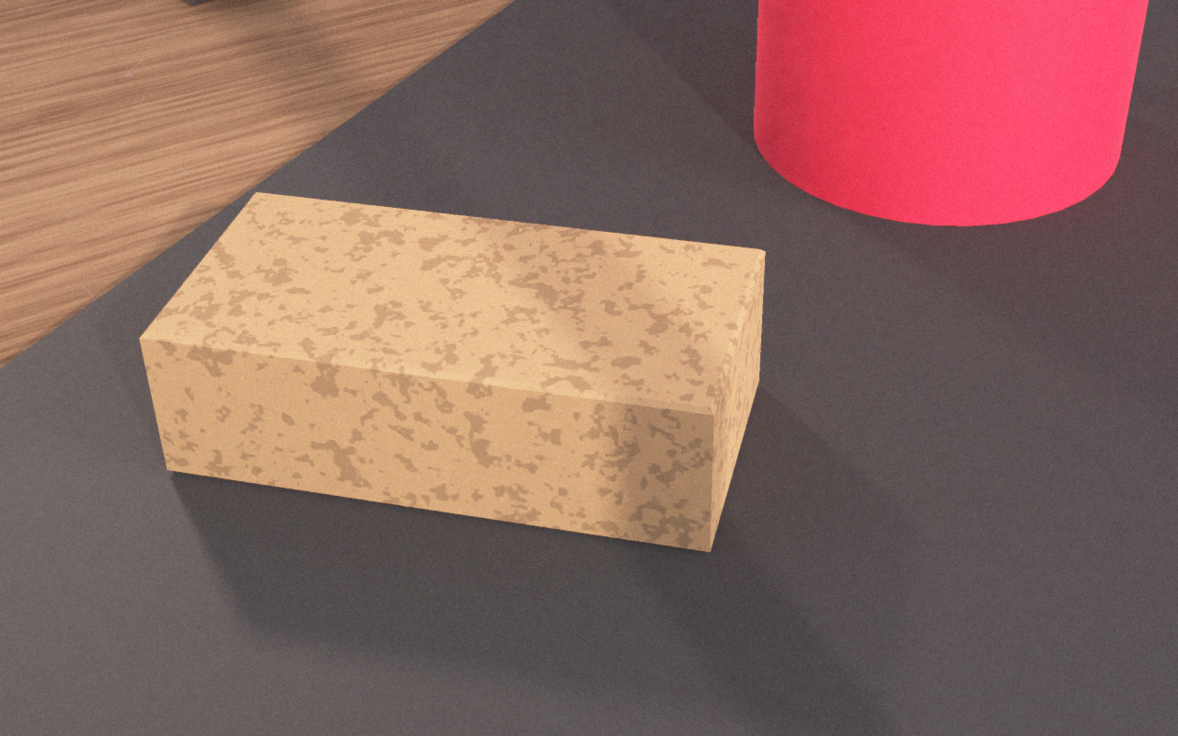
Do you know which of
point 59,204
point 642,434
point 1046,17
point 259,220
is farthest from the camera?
point 59,204

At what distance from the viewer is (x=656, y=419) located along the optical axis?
255mm

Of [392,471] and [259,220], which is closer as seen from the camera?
[392,471]

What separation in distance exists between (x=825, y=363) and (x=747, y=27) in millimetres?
142

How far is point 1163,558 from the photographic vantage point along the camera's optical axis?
0.265m

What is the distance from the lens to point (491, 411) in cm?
26.1

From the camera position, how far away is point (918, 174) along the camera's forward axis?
1.116 ft

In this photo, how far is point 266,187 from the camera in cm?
36.4

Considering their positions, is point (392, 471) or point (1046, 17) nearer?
point (392, 471)

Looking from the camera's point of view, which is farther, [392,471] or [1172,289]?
[1172,289]

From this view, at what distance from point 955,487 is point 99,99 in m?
0.235

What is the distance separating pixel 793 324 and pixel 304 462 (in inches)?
3.80

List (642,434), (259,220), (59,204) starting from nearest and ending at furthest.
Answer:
(642,434) → (259,220) → (59,204)

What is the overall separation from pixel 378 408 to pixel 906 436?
0.090 m

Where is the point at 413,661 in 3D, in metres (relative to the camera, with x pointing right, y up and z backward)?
(-0.026, -0.043, -0.251)

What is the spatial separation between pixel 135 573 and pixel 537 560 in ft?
0.205

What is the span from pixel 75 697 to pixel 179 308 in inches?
2.54

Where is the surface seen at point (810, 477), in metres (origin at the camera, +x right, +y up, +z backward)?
(0.036, -0.018, -0.283)

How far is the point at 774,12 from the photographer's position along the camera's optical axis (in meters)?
0.348

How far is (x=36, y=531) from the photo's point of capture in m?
0.276

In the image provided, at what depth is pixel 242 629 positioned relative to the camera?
257 millimetres

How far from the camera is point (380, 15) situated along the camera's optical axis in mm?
446

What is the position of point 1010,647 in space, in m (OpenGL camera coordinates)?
(0.062, -0.041, -0.250)
